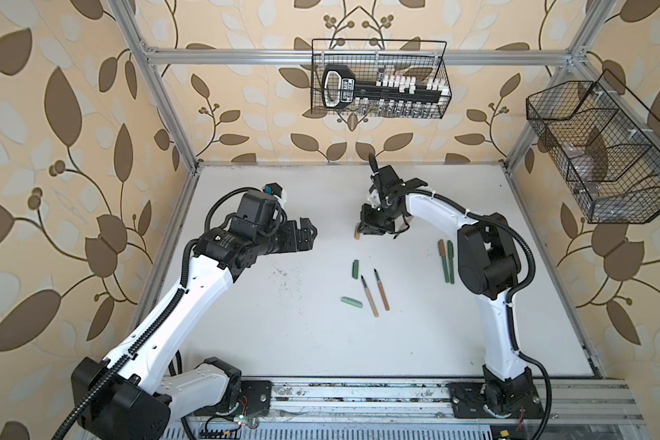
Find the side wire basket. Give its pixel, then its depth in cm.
(621, 166), 74.5 cm
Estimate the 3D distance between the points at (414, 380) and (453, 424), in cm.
11.1
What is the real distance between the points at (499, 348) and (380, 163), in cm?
77.3
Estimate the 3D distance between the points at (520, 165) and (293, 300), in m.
0.95
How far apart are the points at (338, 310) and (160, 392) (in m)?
0.49
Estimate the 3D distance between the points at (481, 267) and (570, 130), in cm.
58.7
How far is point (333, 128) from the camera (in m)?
1.17
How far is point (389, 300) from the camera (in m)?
0.91
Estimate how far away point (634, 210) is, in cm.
65.3
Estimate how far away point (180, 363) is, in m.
0.78
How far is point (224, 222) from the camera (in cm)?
59.2
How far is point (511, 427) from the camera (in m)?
0.72
